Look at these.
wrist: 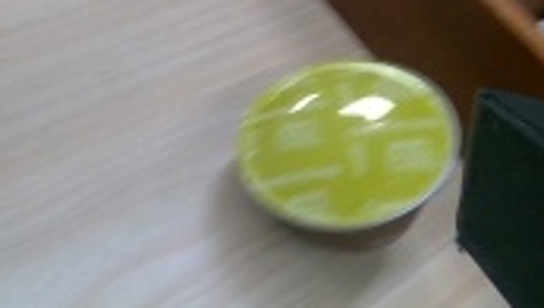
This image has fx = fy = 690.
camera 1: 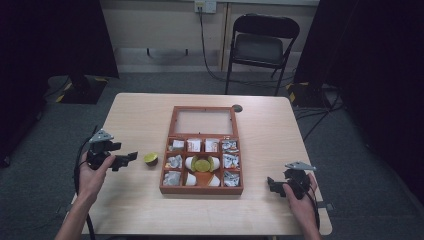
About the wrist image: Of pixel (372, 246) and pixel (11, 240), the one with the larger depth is pixel (372, 246).
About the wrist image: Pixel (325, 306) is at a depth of 19.2 cm.
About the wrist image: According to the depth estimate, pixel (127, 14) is 22.2 cm from the camera.
